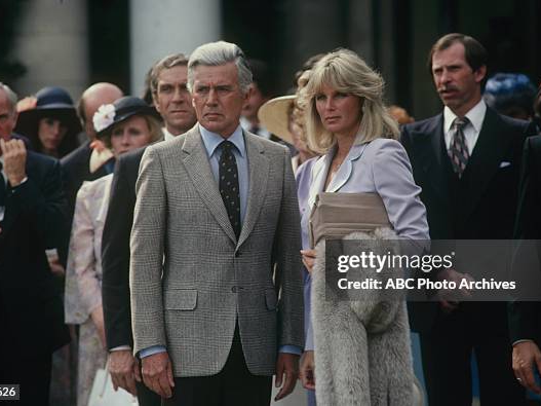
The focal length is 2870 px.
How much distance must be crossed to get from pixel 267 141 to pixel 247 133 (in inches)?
4.3

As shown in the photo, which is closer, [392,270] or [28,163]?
[392,270]

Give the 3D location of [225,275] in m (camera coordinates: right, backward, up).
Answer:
(-0.17, -10.78, -0.27)

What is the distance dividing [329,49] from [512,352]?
367 inches

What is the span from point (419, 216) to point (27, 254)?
169 inches

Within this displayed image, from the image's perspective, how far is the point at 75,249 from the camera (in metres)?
15.3

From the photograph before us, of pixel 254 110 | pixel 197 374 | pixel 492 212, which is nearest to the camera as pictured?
pixel 197 374

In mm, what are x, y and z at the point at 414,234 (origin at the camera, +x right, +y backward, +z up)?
(545, -10883, -121)

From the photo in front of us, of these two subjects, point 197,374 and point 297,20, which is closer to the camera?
point 197,374

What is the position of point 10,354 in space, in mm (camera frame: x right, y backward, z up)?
(-1332, -14718, -774)

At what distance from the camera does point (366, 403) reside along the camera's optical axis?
10586mm

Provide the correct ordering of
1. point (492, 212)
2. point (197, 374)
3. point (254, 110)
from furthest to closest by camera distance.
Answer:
point (254, 110) → point (492, 212) → point (197, 374)

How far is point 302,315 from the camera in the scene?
11.2 meters

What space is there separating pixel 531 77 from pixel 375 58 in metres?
1.34

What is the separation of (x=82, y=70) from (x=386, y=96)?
2.41 meters

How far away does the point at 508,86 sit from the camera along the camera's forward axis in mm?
17016

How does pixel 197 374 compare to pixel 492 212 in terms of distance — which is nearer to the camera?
pixel 197 374

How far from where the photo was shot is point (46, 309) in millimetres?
15031

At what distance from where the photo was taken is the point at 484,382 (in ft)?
43.8

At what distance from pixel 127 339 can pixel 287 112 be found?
3914 millimetres

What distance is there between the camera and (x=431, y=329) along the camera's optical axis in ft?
44.5

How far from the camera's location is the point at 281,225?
440 inches

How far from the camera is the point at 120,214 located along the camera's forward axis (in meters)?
12.0
